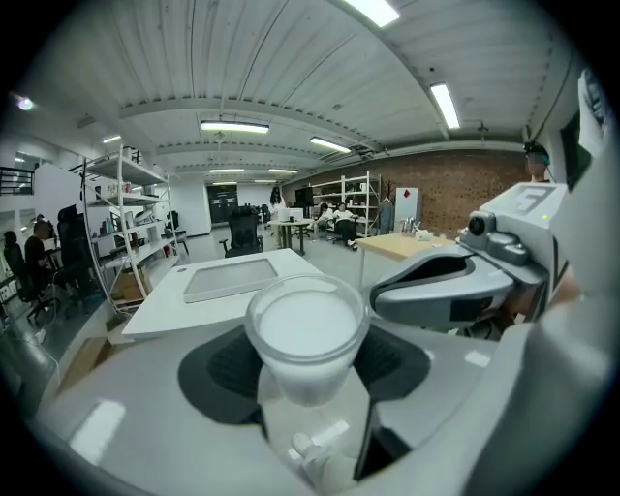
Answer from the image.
### The point at (x=262, y=196) is it farther from camera than the point at (x=422, y=191)?
Yes

### how far away is the point at (x=374, y=226) from the camera in this shot
Use m.
3.19

### For the point at (x=387, y=132) and the point at (x=185, y=316), which is farther from the camera?
point at (x=387, y=132)

### What's the distance to the point at (x=225, y=141) from the camera position (m)?
2.30

### the camera and the point at (x=278, y=134) more than 4 metres apart?
No

